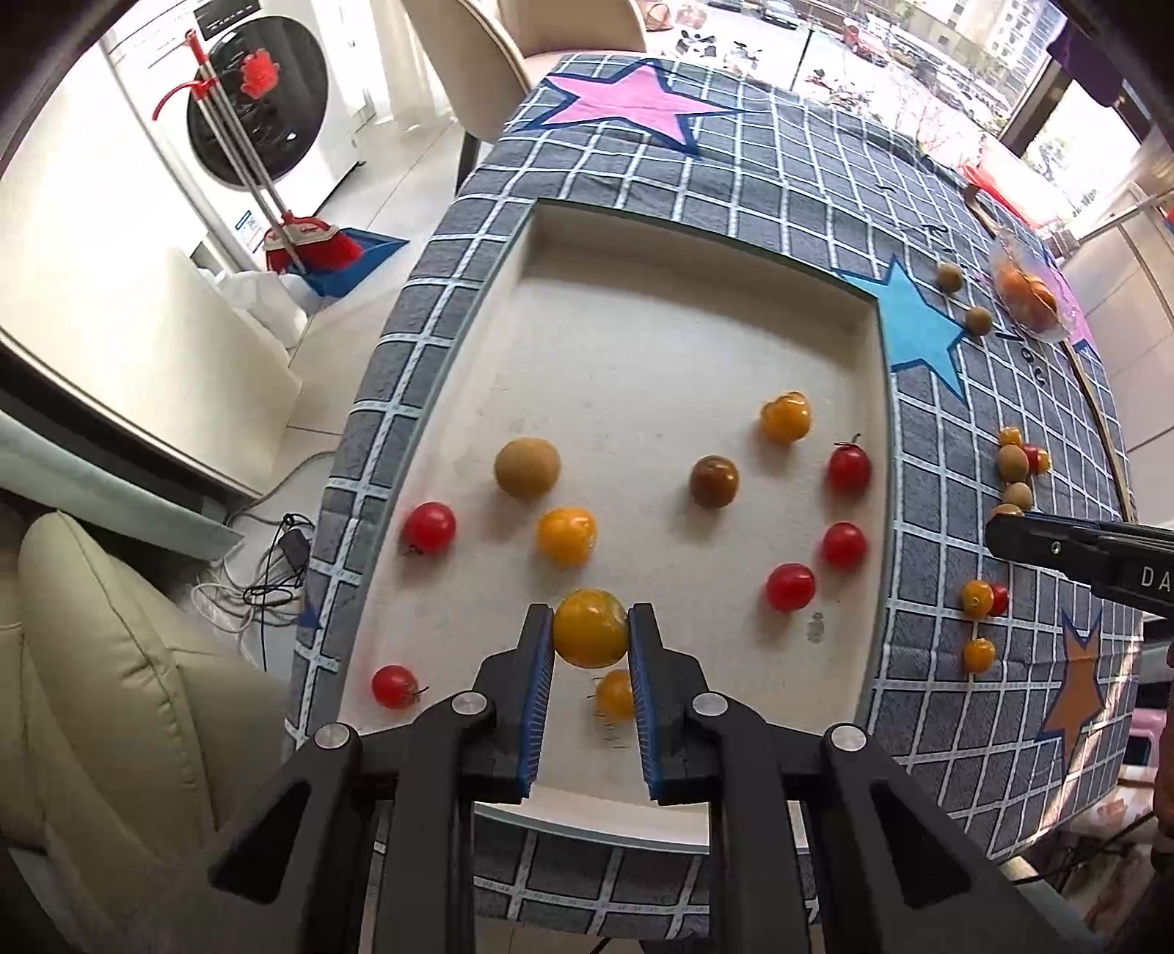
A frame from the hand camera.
**On the image's horizontal axis, does the yellow tomato at column 588, row 630 fall left or right of the blue star at column 919, row 336?**
Left

**Using the shallow white tray at column 625, row 339 as the baseline, is the yellow tomato at column 588, row 630 farther from the camera or closer to it?**
Closer

**Which way, left or right, should the shallow white tray at column 625, row 339 be dragged across the image to reach the blue star at column 919, row 336?**
Right

**When the stray orange fruit at column 569, row 528 is the comparison point, does the yellow tomato at column 588, row 630 sit farther from the camera or closer to it?**
Closer

**Looking at the yellow tomato at column 588, row 630, would the blue star at column 919, row 336 have to come closer to the camera or go farther from it to end up there?**
Closer

**Assess: is the stray orange fruit at column 569, row 528 too wide for a finger spread of 1.1 centimetres?**
Yes

**Please say whether the blue star at column 919, row 336 appears left or right of the stray orange fruit at column 569, row 528 in the photo.**
Right

**Down or up: in the picture, where is the blue star at column 919, row 336 compared with the yellow tomato at column 588, row 630?**
Up

